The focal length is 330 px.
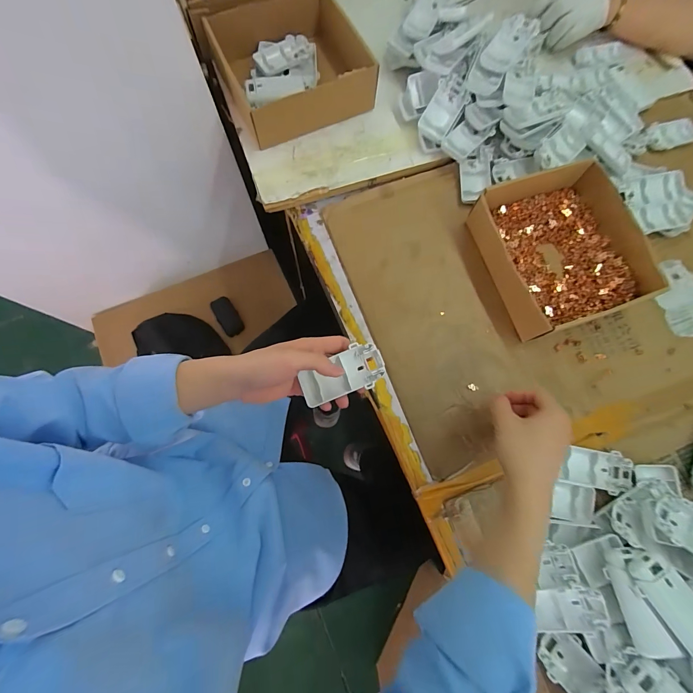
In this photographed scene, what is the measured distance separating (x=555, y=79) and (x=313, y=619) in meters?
1.420

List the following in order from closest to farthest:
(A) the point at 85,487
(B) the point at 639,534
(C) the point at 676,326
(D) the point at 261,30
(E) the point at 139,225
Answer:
1. (A) the point at 85,487
2. (B) the point at 639,534
3. (C) the point at 676,326
4. (D) the point at 261,30
5. (E) the point at 139,225

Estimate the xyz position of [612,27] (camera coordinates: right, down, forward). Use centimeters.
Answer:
(45.4, -54.4, 57.0)

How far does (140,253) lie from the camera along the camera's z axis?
2.508 ft

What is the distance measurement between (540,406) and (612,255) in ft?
0.899

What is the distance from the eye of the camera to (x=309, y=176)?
51.7 centimetres

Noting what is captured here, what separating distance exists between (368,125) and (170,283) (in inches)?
25.25

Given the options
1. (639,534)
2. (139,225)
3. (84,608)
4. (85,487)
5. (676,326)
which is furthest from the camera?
(139,225)

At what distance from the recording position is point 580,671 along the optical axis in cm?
36.2

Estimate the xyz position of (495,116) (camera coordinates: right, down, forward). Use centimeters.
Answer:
(22.6, -34.9, 50.8)

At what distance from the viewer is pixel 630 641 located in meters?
0.348

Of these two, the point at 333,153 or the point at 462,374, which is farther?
the point at 333,153

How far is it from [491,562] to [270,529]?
280 millimetres

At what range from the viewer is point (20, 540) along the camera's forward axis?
0.222 meters

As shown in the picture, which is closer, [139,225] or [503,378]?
[503,378]

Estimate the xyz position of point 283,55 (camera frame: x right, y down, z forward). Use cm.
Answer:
(-10.1, -46.7, 53.6)

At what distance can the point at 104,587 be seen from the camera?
0.242 metres

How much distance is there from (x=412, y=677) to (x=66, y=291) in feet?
3.071

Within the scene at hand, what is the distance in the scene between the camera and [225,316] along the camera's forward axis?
0.900 metres

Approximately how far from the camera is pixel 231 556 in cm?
41.1

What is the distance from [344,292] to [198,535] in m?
0.369

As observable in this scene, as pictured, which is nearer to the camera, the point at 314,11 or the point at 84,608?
the point at 84,608

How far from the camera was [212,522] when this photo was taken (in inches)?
16.78
